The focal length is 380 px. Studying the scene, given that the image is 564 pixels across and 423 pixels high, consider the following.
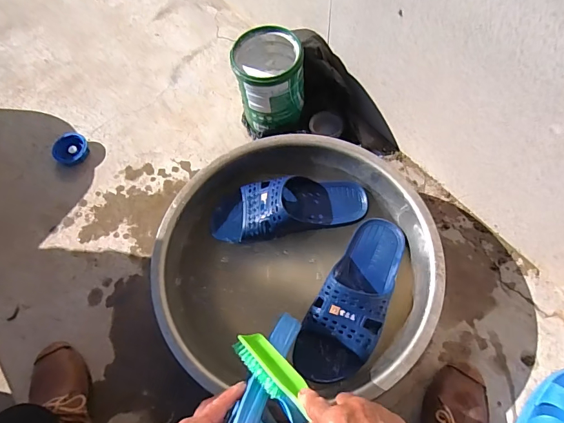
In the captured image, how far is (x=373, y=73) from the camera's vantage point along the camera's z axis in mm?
671

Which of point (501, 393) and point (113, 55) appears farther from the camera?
point (113, 55)

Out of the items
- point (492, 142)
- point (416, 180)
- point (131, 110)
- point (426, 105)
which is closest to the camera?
point (492, 142)

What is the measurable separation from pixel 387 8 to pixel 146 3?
70.9 centimetres

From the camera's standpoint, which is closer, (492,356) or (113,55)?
(492,356)

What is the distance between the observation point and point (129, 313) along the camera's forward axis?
671 millimetres

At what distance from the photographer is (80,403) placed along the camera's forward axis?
542 millimetres

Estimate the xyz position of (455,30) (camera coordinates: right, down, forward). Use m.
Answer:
(0.225, -0.234, 0.493)

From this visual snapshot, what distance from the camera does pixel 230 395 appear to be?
380mm

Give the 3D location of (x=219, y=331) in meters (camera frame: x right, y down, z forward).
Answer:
(-0.091, 0.175, 0.555)

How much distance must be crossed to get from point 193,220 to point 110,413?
327 millimetres

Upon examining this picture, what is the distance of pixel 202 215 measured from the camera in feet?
2.115

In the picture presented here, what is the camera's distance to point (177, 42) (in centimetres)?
93.2

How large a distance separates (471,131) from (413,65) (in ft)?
0.440

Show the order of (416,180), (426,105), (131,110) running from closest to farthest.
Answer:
(426,105) < (416,180) < (131,110)

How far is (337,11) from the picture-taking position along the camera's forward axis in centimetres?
65.6

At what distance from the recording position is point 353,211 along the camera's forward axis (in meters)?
0.623

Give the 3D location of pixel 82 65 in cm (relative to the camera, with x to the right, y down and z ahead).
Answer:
(-48.6, -35.7, 93.1)

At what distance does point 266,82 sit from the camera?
659 millimetres

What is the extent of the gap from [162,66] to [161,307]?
61.0 centimetres

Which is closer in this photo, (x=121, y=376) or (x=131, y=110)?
(x=121, y=376)

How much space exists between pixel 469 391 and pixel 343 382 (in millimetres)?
188

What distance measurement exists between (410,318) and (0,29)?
3.987 ft
